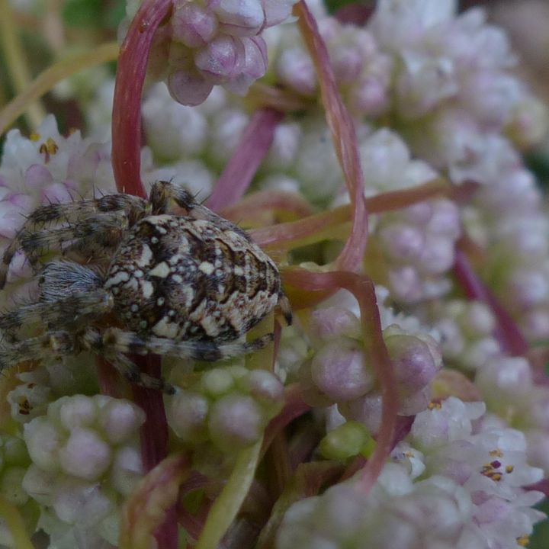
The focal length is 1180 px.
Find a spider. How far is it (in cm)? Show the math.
Position in the image: (138, 284)
Edges: (0, 287), (279, 280)
Span in pixels = sqrt((279 - 0)^2 + (287 - 280)^2) = 279 px
Actual span ≈ 1.4 cm
Distance from the camera = focal length * actual span / span in pixels = 1180 * 1.4 / 279 = 5.9 cm
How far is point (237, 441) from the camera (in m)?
0.054
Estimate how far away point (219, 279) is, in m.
0.059
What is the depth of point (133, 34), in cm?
5.9
